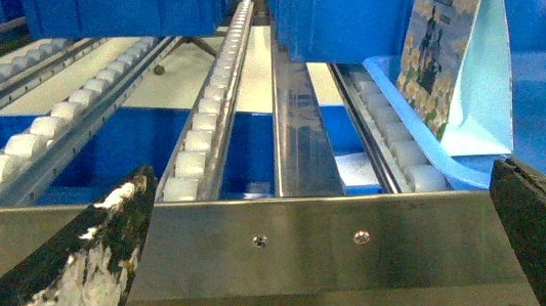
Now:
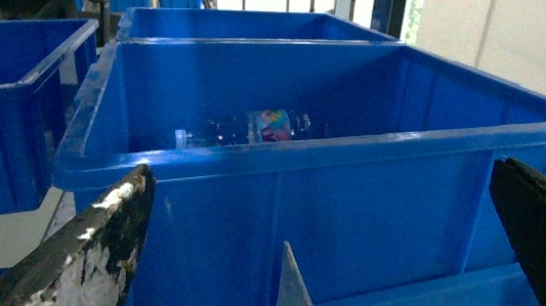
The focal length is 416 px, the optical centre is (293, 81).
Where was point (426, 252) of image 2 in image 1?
[525, 19]
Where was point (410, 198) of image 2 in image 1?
out of view
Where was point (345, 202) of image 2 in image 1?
out of view
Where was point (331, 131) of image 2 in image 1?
hidden
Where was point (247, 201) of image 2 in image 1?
out of view
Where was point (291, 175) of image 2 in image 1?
out of view
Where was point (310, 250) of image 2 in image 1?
out of view
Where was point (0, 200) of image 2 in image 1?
[190, 23]
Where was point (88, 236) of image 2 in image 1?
on the gripper
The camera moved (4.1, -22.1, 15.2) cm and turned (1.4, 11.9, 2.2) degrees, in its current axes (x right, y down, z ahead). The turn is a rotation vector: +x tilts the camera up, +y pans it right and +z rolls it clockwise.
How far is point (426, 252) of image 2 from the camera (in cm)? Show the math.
Match in image 1: (525, 19)
Lens distortion: small
Corrected for the turn = (525, 19) rotated by (-1.4, -11.9, -2.2) degrees = (420, 28)
Disparity in y = 28 − 252 = -224 px
Pixels from centre = 28 − 81 = -53 px
Depth = (focal length × move down − pixels from centre × move ahead) / disparity = (416 × (-22.1) − (-53) × 15.2) / (-224) = (-9193.6 − (-805.6)) / (-224) = -8388 / (-224) = 37.4 cm
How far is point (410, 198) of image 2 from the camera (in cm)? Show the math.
Match in image 1: out of view, so can't triangulate
Depth by eye ≈ 33.8 cm
